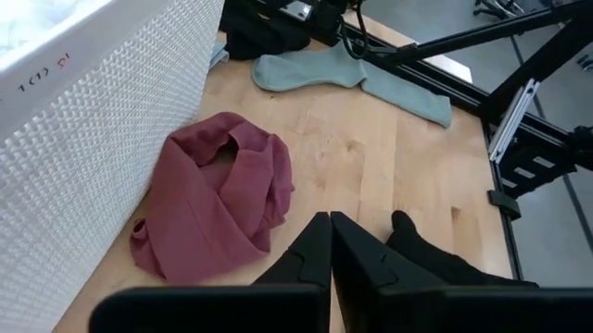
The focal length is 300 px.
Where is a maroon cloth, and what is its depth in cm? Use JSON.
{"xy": [219, 202], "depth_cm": 27.5}
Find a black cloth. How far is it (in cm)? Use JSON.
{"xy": [441, 263], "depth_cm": 34.4}
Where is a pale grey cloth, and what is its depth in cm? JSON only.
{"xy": [289, 70], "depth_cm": 45.6}
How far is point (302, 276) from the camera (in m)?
0.062
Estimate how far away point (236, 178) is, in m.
0.282
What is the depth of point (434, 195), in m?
0.429
